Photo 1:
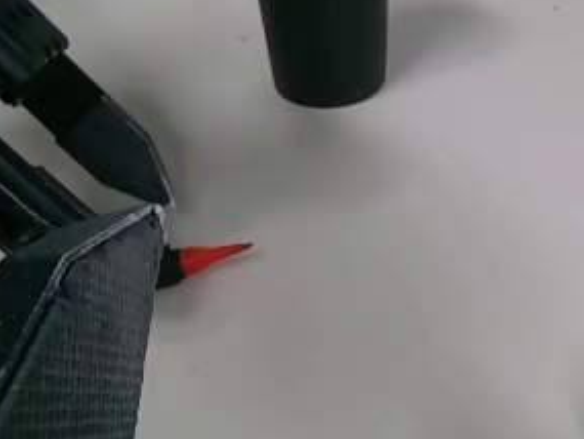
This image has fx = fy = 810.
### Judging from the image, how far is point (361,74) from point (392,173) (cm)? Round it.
7cm

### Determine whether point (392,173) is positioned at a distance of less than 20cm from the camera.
no

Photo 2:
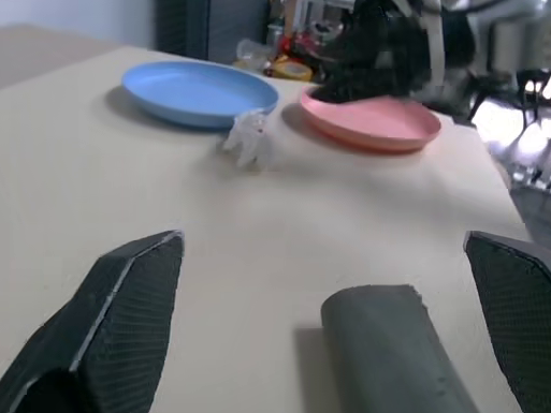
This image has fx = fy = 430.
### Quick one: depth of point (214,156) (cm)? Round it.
44cm

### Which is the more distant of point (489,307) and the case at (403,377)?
the case at (403,377)

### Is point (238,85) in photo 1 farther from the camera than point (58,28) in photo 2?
no

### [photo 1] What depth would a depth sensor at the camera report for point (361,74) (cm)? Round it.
40cm

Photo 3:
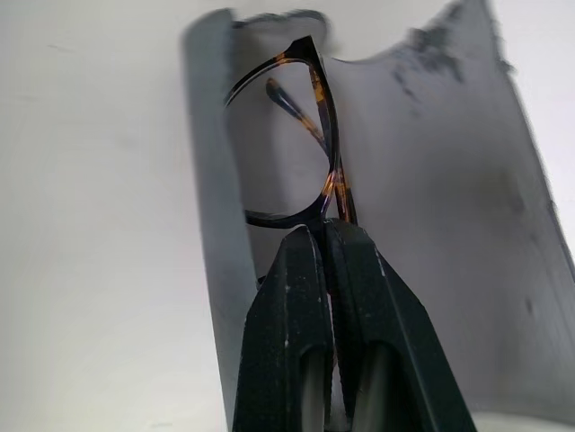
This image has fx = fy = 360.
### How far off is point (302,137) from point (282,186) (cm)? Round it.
2cm

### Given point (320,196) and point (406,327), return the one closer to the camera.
point (406,327)

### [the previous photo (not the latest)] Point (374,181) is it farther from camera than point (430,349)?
yes

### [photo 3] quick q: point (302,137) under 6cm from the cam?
no

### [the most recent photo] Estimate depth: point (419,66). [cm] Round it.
16cm

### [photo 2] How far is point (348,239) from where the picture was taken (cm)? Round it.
34cm

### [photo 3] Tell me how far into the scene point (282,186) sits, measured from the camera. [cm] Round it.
13cm

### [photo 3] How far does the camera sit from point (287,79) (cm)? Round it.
14cm

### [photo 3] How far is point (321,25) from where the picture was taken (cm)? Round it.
16cm

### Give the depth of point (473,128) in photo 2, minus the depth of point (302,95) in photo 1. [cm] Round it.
24cm

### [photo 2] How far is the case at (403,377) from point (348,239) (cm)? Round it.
16cm

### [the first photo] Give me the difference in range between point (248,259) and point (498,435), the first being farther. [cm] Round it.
8cm

